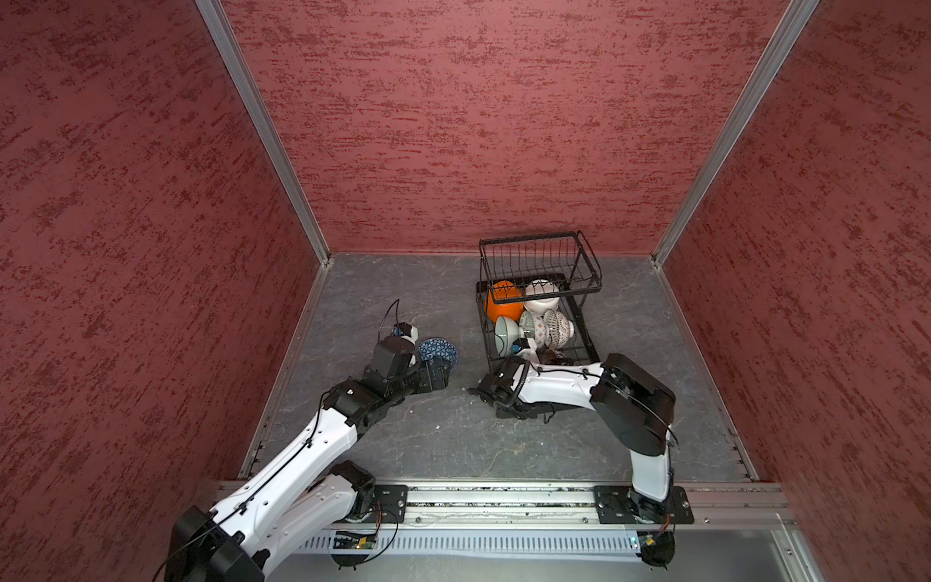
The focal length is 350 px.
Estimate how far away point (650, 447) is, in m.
0.503
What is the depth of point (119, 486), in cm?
55.1
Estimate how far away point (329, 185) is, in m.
1.061
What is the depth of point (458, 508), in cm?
75.9
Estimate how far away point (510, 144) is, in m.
0.946
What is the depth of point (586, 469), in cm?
80.6
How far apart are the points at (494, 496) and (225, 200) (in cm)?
88.8
